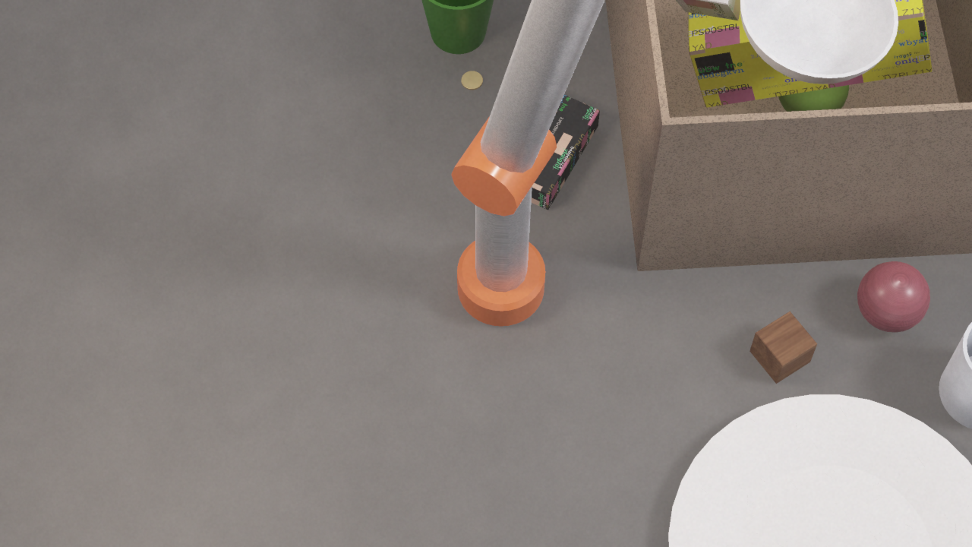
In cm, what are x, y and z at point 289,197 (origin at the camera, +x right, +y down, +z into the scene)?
(-16.5, -6.3, 149.2)

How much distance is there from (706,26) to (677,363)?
27.4 centimetres

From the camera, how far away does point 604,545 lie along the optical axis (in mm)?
1349

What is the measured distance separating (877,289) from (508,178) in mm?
339

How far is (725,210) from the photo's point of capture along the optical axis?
138.1cm

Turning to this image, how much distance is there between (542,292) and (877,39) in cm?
32.8

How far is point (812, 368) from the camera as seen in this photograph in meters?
1.420

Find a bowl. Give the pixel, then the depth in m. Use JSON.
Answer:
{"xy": [820, 36], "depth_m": 1.391}

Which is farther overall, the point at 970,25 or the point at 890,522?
the point at 970,25

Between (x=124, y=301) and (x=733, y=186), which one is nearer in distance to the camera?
(x=733, y=186)

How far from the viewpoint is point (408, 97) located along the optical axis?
60.63 inches

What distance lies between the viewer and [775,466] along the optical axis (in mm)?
1373

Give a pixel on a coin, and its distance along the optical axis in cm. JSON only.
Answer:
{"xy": [471, 80], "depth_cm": 154.7}

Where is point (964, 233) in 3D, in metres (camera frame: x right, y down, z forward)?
(0.387, -0.032, 1.439)

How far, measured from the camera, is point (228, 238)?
147.3 centimetres

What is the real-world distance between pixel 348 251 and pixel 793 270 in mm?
367

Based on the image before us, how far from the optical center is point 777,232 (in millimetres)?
1418

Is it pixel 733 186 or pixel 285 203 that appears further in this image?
pixel 285 203

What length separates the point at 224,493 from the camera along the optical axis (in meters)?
1.367
